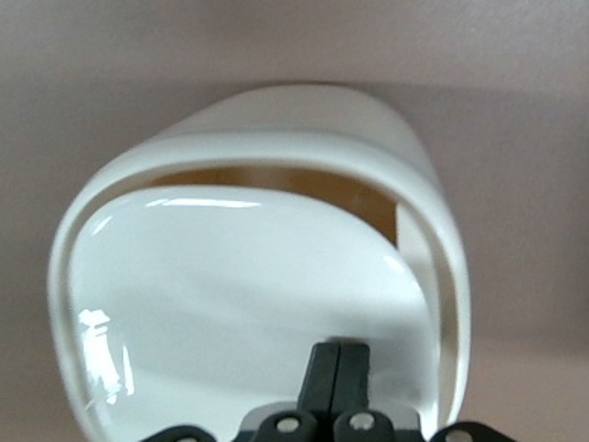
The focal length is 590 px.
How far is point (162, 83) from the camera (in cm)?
29.8
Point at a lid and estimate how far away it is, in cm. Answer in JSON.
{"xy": [204, 291], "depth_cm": 17.6}
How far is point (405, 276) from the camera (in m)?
0.174
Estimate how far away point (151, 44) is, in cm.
29.3
